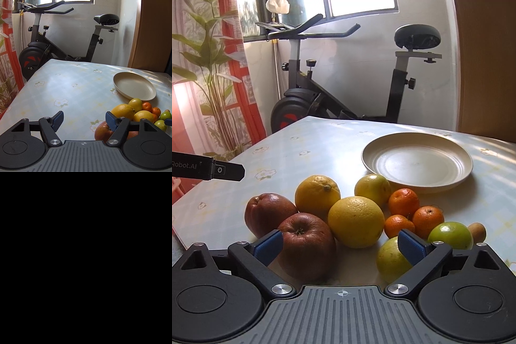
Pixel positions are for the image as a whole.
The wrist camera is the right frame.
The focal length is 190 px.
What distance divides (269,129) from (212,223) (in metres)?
1.17

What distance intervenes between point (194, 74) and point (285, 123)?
686 mm

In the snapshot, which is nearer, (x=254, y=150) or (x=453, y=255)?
(x=453, y=255)

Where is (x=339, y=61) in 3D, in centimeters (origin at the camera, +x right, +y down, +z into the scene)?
(-2.9, -71.2, 112.5)

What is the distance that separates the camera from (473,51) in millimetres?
358

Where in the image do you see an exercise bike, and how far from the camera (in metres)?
[324,96], 0.990 metres

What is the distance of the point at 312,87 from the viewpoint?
99.7cm

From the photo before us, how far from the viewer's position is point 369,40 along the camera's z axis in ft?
3.21

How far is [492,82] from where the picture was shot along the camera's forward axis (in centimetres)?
37.7

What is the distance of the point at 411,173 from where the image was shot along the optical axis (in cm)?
31.4

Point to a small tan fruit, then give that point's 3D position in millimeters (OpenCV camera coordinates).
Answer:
[476, 232], at (145, 62, 172)

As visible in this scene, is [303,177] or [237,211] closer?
[237,211]

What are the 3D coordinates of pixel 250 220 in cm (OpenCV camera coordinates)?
(-11.0, 5.6, 20.8)

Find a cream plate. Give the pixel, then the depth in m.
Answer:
[417, 165], 0.332 m

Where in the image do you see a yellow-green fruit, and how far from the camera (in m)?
(371, 186), 0.241 m

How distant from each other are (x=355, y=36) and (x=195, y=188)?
113.8 cm

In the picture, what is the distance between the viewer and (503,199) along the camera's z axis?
23.0 centimetres

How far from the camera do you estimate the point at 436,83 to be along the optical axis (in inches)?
37.02

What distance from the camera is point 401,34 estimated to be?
58.3 cm

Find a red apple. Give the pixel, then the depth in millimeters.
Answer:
(307,246), 156 millimeters

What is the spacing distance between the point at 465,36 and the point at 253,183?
24.30 inches

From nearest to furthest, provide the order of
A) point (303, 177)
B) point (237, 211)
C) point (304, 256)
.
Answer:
point (304, 256)
point (237, 211)
point (303, 177)

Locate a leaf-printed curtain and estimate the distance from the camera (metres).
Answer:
(203, 79), 0.587 metres
